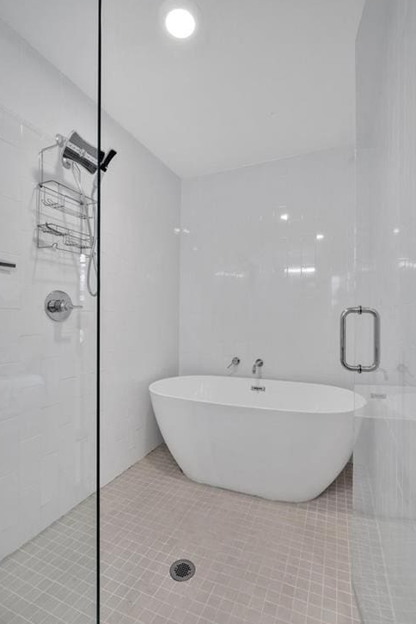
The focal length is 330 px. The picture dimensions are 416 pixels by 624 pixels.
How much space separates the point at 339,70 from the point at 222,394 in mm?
2481

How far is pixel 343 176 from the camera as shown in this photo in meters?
2.83

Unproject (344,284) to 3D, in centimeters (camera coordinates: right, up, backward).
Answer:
(116, 23, -279)

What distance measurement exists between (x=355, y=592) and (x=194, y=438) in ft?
3.81

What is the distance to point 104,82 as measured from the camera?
205cm

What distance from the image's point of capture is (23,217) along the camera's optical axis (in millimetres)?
1449

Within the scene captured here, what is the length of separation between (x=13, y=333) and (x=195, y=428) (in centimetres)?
130

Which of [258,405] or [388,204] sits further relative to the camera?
[258,405]

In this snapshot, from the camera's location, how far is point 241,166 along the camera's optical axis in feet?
10.5

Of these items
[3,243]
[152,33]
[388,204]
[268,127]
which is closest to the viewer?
[388,204]

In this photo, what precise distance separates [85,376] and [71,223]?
0.68 m

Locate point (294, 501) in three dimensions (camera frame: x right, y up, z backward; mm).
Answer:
(556, -1220, -2085)

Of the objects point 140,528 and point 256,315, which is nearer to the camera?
point 140,528

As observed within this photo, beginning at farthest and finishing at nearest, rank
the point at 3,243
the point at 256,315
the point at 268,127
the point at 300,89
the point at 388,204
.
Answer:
1. the point at 256,315
2. the point at 268,127
3. the point at 300,89
4. the point at 3,243
5. the point at 388,204

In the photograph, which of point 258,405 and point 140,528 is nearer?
point 140,528

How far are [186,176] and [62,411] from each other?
2.73 meters

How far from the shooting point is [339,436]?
6.40ft

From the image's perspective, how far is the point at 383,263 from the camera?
1150 millimetres

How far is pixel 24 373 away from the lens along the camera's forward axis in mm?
1414

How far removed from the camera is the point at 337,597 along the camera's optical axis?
1382 mm

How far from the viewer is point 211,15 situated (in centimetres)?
161

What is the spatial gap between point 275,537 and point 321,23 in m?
2.65

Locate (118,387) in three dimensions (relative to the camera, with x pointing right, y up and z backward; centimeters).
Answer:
(-68, -57, -247)
